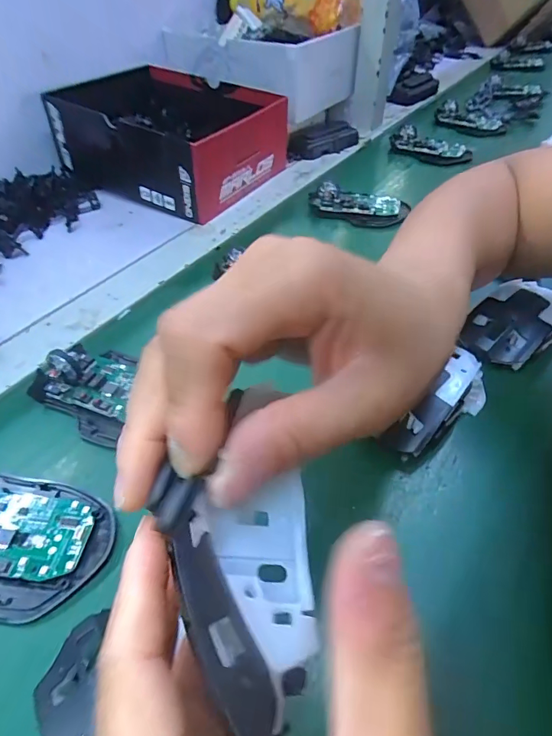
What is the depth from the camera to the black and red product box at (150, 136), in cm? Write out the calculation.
Edges: (44, 110), (286, 165)
Physical size across the line of sight: about 32.9 cm
Size in the image = sqrt((286 - 44)^2 + (165 - 110)^2) = 248 px
Focal length: about 430 px
Depth = focal length * physical size / size in the image = 430 * 32.9 / 248 = 57.0 cm
